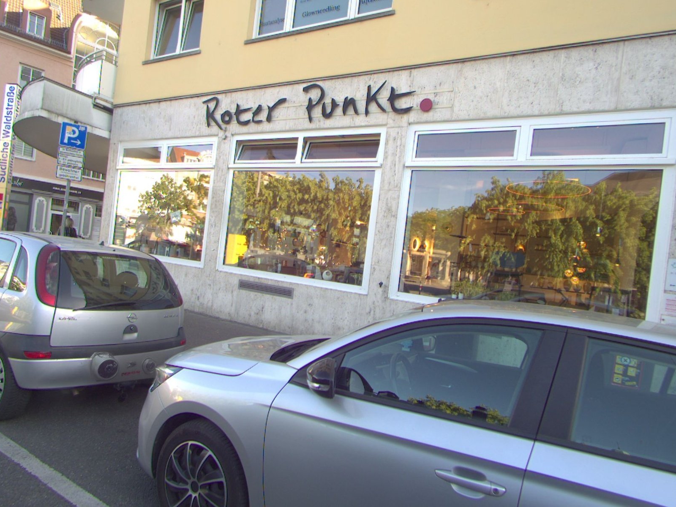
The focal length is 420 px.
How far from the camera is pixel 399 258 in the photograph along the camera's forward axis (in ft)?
21.3

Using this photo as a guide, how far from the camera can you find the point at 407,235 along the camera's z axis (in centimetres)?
659

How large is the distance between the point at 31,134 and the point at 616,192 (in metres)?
15.3

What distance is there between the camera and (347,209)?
12664 millimetres

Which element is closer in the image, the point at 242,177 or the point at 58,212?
the point at 242,177

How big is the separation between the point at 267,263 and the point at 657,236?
702 cm

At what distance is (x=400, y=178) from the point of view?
6.51 meters

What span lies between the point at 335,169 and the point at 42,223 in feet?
77.3

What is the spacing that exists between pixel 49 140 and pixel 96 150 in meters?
1.16

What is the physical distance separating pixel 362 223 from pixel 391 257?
18.5 m

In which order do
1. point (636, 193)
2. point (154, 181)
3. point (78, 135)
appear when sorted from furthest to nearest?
point (154, 181)
point (636, 193)
point (78, 135)

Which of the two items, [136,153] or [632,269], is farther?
[136,153]

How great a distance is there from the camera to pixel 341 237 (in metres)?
12.5

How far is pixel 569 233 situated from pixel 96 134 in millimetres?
14917

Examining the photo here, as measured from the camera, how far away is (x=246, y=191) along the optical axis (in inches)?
339

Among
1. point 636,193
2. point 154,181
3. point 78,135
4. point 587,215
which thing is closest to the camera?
point 78,135

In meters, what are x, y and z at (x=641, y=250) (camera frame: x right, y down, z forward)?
(5.06, -0.04, 7.25)

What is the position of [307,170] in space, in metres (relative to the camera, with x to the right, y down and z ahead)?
(-0.54, -1.41, 7.34)

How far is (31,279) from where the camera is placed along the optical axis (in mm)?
3086

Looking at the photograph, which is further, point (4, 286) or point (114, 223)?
point (114, 223)

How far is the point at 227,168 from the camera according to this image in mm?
8162

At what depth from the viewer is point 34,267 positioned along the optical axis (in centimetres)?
314

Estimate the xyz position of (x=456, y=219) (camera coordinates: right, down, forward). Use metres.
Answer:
(3.17, -0.86, 11.45)
